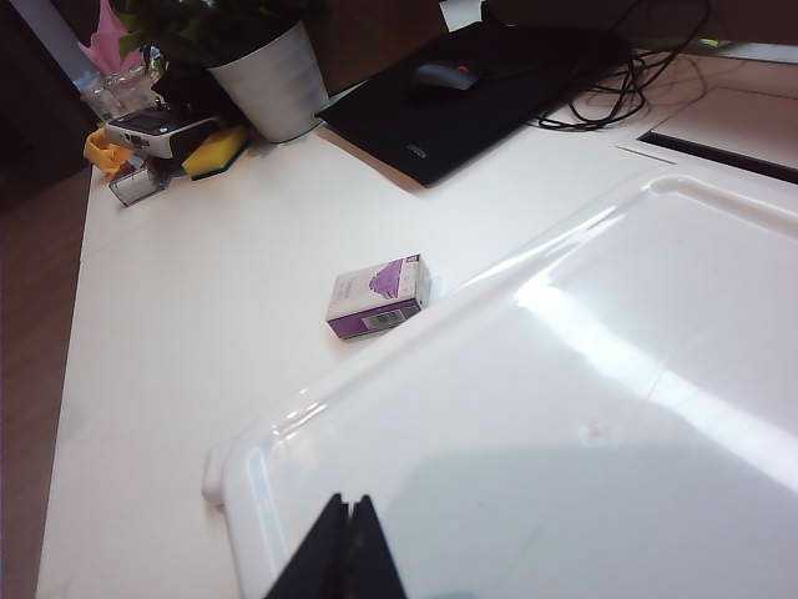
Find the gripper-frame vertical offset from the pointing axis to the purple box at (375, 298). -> down: 139mm
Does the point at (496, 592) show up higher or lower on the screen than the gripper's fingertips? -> lower
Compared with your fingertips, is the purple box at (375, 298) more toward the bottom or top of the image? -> top
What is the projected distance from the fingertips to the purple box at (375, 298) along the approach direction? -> 296mm
